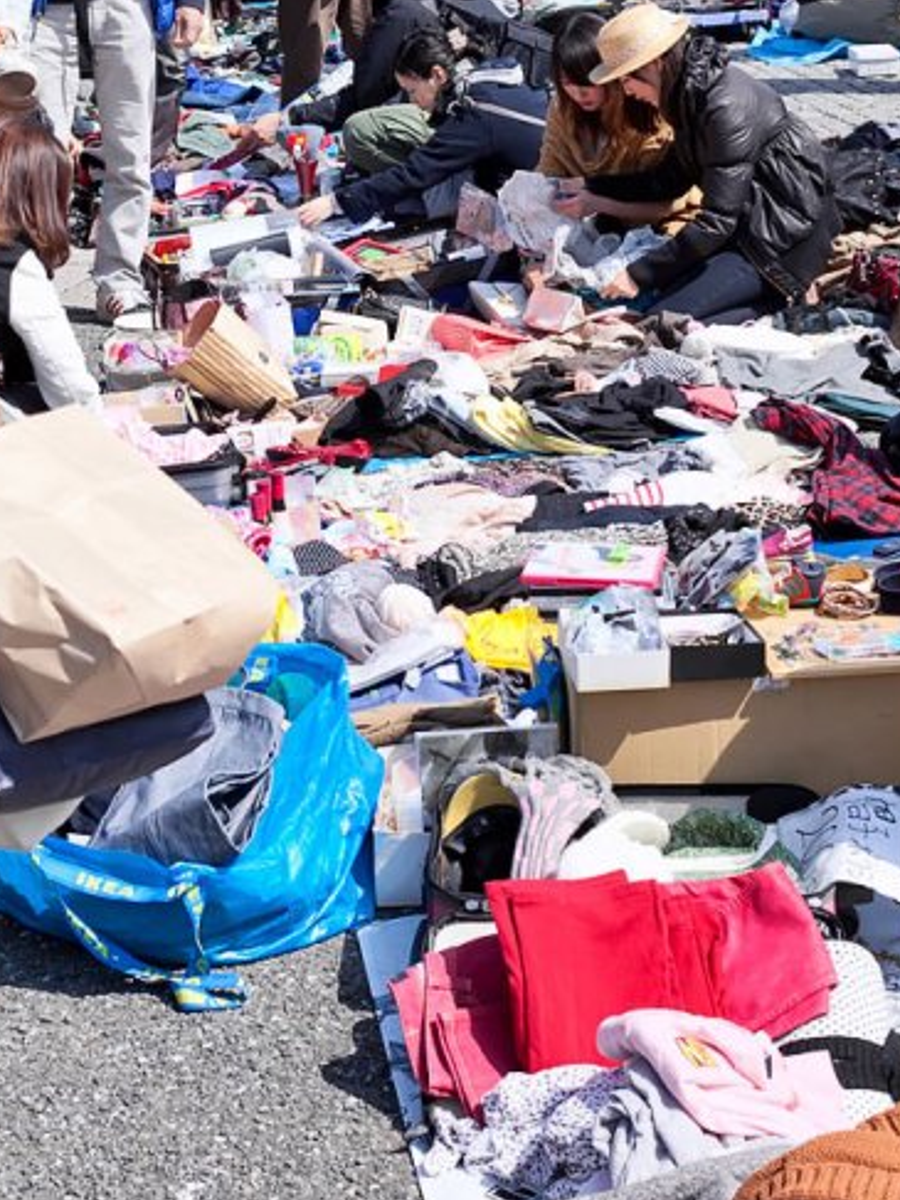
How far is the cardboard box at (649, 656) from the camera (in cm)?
426.6
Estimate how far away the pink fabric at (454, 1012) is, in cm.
365.6
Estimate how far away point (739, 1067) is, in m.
3.40
